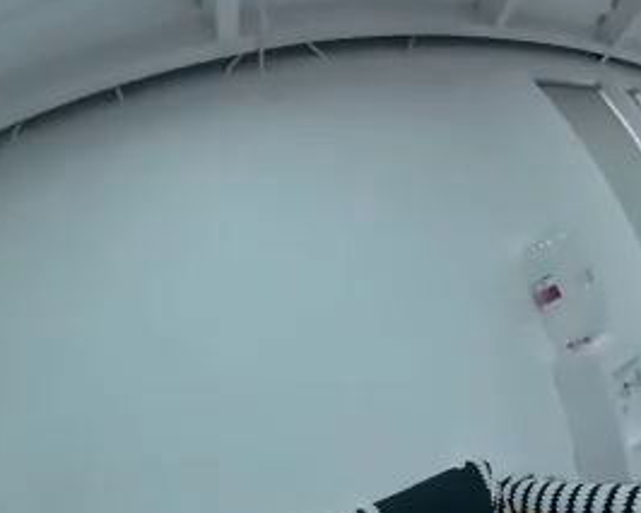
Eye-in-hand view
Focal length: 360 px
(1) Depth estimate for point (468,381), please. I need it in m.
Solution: The camera is 1.431 meters from point (468,381).
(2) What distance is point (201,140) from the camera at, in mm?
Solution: Estimated at 1623 millimeters.
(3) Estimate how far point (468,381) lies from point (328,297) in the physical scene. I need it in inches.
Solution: roughly 24.6 inches
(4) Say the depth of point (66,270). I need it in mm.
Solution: The depth is 1172 millimeters.
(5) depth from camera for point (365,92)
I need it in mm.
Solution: Roughly 2039 millimeters.
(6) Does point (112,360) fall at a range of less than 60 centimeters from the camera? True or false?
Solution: False.
